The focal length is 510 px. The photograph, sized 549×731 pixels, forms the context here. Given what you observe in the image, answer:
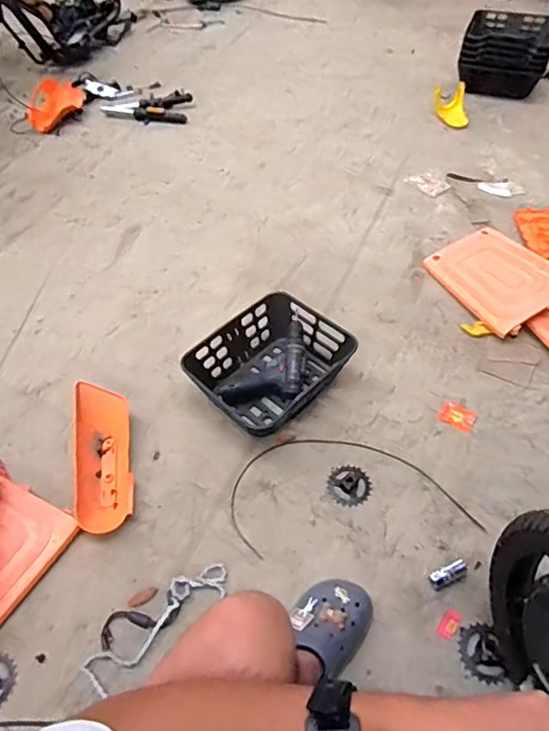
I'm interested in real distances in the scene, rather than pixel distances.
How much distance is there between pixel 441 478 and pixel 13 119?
7.061ft

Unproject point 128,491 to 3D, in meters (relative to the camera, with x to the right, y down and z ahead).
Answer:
(-0.293, 0.253, 1.027)

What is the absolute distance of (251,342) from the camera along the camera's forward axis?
4.036 feet

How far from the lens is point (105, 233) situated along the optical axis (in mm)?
1584

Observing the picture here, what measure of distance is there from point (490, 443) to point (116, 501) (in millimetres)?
780

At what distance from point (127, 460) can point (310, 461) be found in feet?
1.261

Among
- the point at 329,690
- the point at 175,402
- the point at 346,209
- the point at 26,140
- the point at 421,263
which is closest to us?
the point at 329,690

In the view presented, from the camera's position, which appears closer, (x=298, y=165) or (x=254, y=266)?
(x=254, y=266)

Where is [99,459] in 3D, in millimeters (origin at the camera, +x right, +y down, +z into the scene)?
(-368, 199, 1074)

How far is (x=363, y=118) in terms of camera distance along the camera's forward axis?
6.473 ft

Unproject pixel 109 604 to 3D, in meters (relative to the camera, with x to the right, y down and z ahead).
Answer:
(-0.293, 0.424, 0.905)

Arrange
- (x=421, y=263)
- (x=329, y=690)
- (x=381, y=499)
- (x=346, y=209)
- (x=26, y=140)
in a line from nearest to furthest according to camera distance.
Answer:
(x=329, y=690) → (x=381, y=499) → (x=421, y=263) → (x=346, y=209) → (x=26, y=140)

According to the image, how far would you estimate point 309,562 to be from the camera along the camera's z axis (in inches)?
37.17

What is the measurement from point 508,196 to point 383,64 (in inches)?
43.23

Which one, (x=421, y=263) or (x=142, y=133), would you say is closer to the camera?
(x=421, y=263)

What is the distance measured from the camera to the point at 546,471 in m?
1.042

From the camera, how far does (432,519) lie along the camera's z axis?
38.66 inches

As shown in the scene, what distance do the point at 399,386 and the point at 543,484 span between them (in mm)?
350

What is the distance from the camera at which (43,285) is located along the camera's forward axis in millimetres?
1442

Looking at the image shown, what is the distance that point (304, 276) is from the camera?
1.433 metres

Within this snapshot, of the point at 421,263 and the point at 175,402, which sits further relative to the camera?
the point at 421,263

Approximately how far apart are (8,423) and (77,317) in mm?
340

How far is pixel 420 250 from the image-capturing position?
1488mm
